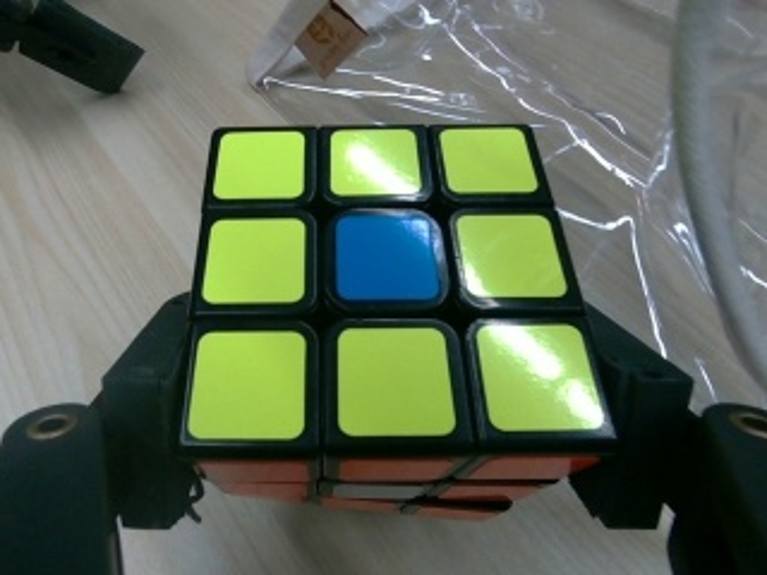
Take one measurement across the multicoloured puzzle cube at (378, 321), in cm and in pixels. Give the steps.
Physical span ≈ 4.8 cm
Edge pixels: (192, 321), (586, 321)
Apparent span = 586 - 192 = 394 px
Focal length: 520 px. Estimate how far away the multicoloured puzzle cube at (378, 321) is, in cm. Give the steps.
Depth = focal length · physical span / apparent span = 520 · 4.8 / 394 = 6.3 cm
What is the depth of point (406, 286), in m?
0.065
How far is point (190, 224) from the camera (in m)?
0.184
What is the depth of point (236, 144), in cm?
7.7
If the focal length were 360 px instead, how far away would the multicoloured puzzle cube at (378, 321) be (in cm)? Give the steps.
Depth = focal length · physical span / apparent span = 360 · 4.8 / 394 = 4.4 cm
